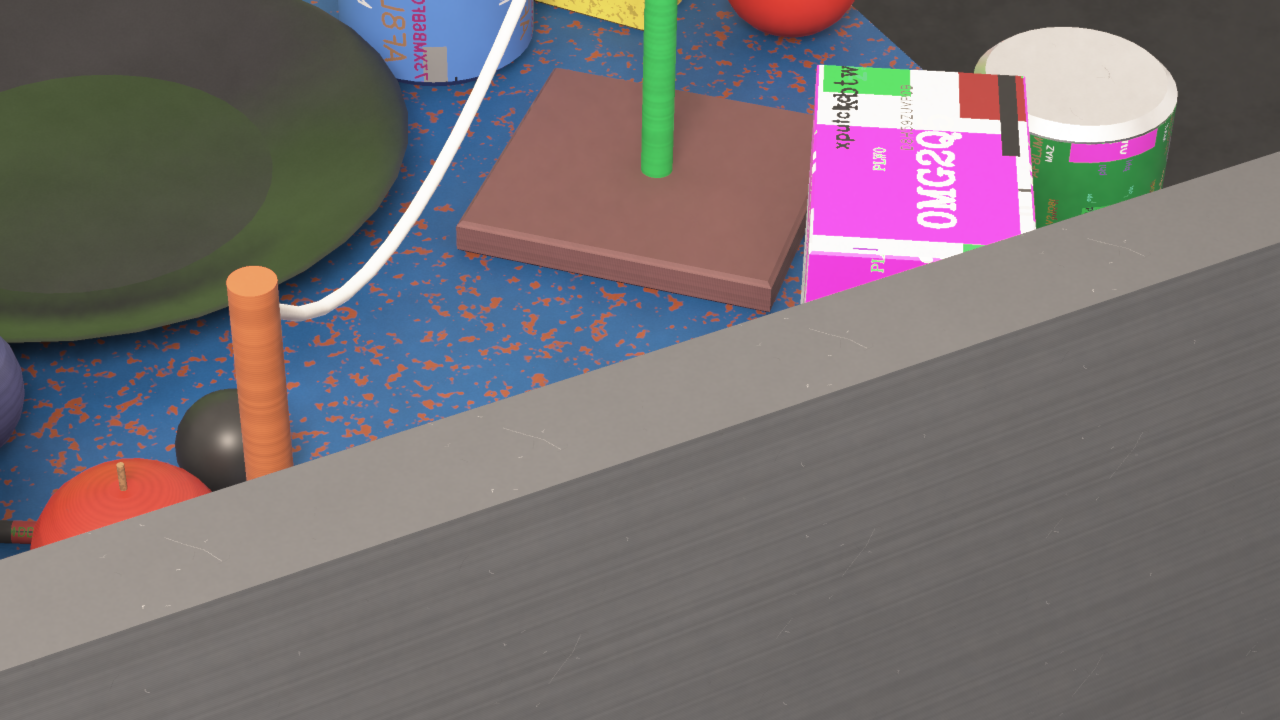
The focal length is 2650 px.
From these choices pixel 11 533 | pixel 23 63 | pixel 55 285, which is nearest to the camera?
pixel 11 533

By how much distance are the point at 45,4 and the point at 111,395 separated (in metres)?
0.254

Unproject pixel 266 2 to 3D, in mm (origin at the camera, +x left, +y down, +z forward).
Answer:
(163, -156, 1158)

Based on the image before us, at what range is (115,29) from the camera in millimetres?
1159

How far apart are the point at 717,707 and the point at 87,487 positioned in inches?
18.90

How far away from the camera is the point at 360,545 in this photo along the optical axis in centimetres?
35.7

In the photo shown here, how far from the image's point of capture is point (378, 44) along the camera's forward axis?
1.137 metres

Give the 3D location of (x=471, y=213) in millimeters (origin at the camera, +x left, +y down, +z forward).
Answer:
(67, -58, 1052)

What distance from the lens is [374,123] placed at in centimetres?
109.1

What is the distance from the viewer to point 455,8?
1.120m

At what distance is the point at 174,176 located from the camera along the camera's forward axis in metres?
1.087

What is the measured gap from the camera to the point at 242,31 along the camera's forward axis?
3.781 feet

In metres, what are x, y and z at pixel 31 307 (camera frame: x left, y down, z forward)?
(0.232, -0.020, 1.011)

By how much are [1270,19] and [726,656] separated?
213.3cm

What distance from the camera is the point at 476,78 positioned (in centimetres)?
115.0

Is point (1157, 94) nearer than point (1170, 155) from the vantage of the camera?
Yes

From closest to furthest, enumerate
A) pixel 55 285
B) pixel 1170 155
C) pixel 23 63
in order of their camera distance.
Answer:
pixel 55 285 → pixel 23 63 → pixel 1170 155

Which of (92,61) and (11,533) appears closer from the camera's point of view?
(11,533)

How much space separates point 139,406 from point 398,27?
231 mm

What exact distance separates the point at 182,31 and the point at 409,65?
104mm

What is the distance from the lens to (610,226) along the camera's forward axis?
1047 millimetres

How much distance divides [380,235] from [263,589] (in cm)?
71.9

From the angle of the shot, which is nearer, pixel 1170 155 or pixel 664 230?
pixel 664 230
